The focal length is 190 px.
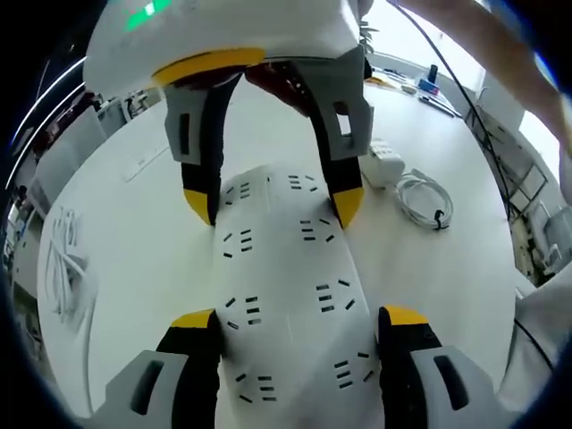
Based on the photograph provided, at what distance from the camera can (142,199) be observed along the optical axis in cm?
18.6

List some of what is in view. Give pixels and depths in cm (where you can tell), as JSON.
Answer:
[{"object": "broad white desk", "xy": [125, 241]}, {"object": "small white charger", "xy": [384, 159], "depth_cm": 16.0}, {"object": "coiled white cord", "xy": [425, 198]}]

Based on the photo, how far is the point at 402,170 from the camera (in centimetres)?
16.8

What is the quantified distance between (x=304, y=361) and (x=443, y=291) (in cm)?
13.2

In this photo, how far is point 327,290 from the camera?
0.101 meters

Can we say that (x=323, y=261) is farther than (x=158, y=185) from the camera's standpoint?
No

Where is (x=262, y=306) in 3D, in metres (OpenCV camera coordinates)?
(-0.016, 0.043, 0.090)

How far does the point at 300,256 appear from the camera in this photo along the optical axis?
111mm

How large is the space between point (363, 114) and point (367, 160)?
0.100m

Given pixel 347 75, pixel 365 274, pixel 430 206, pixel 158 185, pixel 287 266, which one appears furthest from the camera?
pixel 158 185

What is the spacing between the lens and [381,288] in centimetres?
12.6

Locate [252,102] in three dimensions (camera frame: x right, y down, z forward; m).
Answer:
(-0.093, -0.268, 0.351)

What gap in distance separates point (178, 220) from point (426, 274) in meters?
0.238

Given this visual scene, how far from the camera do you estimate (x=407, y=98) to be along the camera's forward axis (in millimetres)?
449

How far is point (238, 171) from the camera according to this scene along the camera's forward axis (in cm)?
20.4

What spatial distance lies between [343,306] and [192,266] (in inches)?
4.71

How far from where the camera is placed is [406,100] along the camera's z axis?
0.430 meters

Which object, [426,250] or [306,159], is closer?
[426,250]
